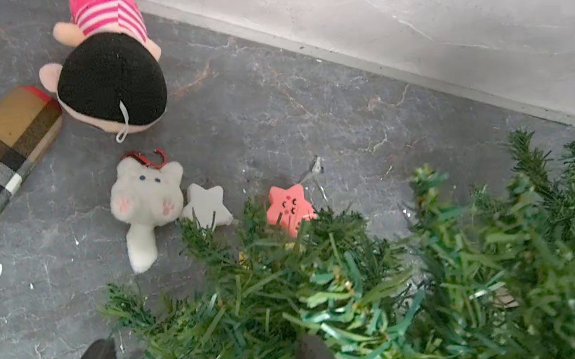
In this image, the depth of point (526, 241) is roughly 163 mm.
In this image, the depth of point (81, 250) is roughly 364 mm.
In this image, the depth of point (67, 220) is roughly 365 mm.
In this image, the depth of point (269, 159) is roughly 505 mm.
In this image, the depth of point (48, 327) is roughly 331 mm.
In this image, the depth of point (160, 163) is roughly 432 mm.
